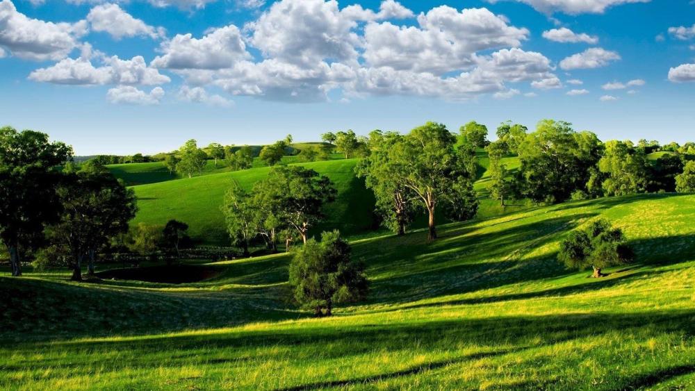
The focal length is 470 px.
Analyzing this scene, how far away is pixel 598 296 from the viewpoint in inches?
1331

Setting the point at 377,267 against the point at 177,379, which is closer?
the point at 177,379

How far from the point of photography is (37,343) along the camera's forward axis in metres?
24.6

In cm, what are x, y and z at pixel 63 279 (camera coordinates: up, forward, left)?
(-1160, 6431, 3915)

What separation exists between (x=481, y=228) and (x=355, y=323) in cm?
5218

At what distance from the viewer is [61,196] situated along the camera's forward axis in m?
63.5

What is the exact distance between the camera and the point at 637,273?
42.7m

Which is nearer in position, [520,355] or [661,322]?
[520,355]

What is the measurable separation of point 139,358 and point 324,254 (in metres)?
25.6

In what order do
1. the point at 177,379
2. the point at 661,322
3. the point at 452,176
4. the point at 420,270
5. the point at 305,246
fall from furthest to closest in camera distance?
the point at 452,176 > the point at 420,270 > the point at 305,246 > the point at 661,322 > the point at 177,379

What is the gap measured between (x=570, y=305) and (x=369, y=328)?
13710 millimetres

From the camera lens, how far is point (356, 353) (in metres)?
19.2

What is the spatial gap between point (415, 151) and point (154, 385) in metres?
64.5

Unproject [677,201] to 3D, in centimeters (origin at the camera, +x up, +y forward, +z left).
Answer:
(-80, 6750, -4783)

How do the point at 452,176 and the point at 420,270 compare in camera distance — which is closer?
the point at 420,270

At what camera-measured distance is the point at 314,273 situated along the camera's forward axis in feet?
145

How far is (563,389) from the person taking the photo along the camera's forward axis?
1216cm

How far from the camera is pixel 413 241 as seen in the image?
79375mm

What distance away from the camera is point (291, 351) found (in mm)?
20297

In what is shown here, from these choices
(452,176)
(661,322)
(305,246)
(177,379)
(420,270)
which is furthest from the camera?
(452,176)

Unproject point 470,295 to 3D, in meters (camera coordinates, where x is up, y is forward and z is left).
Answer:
(-10.44, 48.66, -12.80)

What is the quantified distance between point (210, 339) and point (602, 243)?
1450 inches

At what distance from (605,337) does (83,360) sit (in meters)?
21.2
